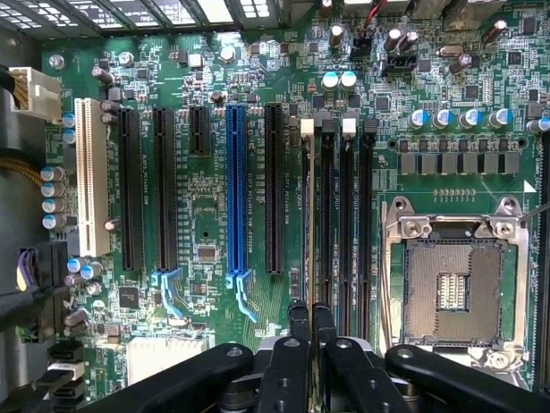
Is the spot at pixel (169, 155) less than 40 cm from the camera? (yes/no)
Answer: Yes.
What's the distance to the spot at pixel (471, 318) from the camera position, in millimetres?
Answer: Around 185 mm.
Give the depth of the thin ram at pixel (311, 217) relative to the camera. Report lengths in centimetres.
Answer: Around 18.7 cm.
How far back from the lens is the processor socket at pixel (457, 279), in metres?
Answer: Around 0.185 m.
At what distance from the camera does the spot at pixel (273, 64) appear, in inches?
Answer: Around 7.5 in.
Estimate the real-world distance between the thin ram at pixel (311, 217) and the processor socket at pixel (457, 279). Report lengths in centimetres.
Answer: Around 8.5 cm.
